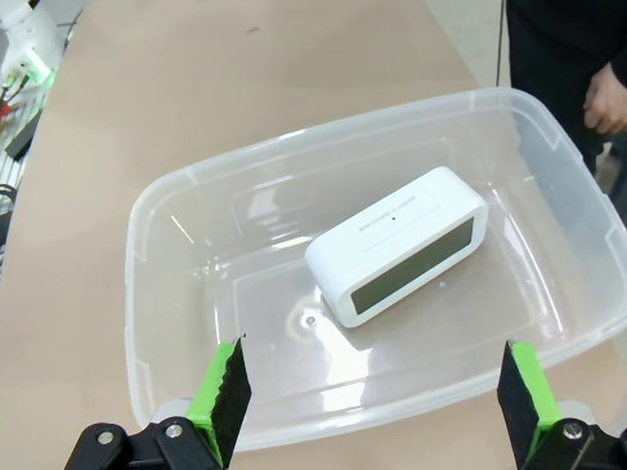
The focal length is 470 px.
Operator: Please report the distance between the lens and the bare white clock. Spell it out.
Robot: Thirty-two centimetres
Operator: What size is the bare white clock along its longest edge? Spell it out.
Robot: Thirteen centimetres
